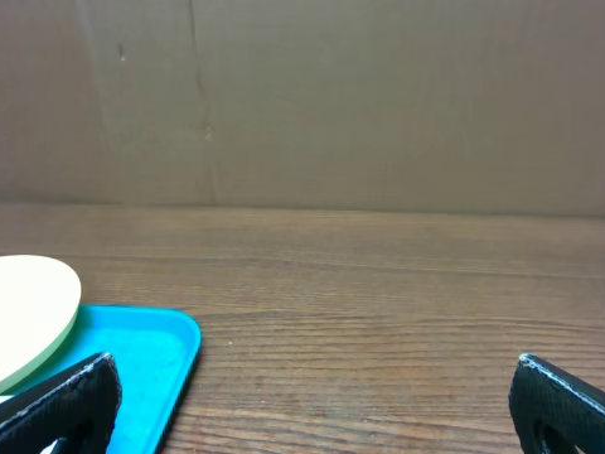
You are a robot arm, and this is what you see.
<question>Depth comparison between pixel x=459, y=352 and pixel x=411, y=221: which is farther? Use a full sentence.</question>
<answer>For pixel x=459, y=352 versus pixel x=411, y=221, the deeper object is pixel x=411, y=221.</answer>
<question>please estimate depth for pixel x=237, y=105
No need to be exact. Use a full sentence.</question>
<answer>Looking through the camera, pixel x=237, y=105 is about 57 cm away.</answer>
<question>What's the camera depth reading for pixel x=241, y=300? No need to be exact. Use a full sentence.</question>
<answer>Relative to the camera, pixel x=241, y=300 sits at a depth of 43 cm.</answer>
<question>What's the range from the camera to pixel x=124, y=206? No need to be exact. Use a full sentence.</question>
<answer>Pixel x=124, y=206 has a depth from the camera of 66 cm.</answer>
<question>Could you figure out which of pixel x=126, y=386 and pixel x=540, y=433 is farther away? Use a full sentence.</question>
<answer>Between pixel x=126, y=386 and pixel x=540, y=433, the object deeper in the scene is pixel x=126, y=386.</answer>
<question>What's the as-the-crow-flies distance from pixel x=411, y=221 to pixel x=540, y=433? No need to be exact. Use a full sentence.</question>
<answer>The 3D distance between pixel x=411, y=221 and pixel x=540, y=433 comes to 53 cm.</answer>
